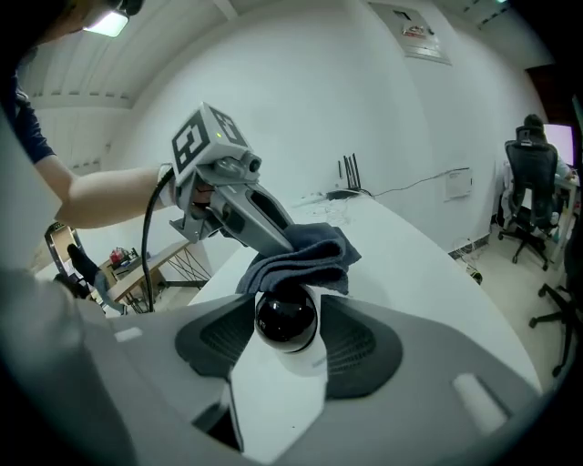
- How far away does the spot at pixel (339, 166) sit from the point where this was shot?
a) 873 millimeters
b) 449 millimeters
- a) 873 millimeters
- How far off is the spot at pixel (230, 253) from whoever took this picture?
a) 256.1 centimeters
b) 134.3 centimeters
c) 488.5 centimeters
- b) 134.3 centimeters
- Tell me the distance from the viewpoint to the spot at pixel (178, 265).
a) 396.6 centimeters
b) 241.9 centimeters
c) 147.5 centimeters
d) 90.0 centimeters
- c) 147.5 centimeters
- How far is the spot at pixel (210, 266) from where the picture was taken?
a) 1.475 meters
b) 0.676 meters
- a) 1.475 meters
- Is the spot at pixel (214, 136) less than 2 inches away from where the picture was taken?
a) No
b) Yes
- a) No
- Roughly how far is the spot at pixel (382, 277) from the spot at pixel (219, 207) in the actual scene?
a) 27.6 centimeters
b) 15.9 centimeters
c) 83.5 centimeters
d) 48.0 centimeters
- a) 27.6 centimeters
